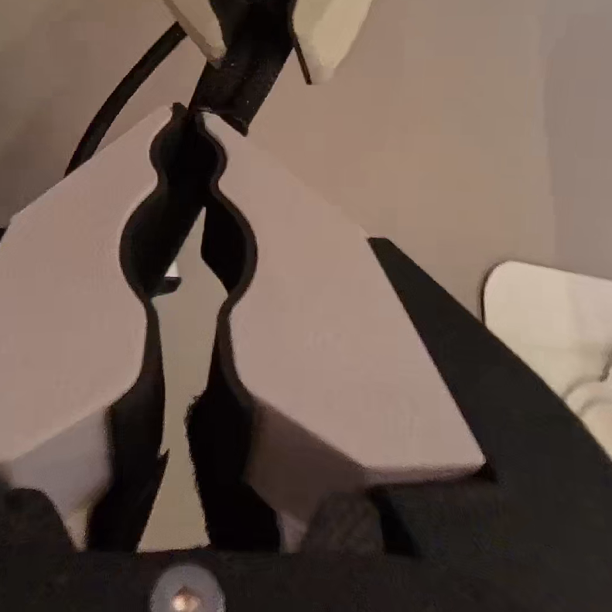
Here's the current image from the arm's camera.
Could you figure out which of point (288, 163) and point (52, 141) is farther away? That's point (288, 163).
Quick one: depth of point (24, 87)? It's about 12.0 inches away.
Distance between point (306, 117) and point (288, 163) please Straight line: 1.4 inches.
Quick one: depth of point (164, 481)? I'd say 12.9 inches.
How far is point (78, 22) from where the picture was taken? I'd estimate 12.7 inches.
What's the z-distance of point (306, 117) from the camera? It's roughly 15.5 inches from the lens.
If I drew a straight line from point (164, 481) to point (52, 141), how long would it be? ~7.3 inches
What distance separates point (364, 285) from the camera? The camera is 3.6 inches from point (364, 285).
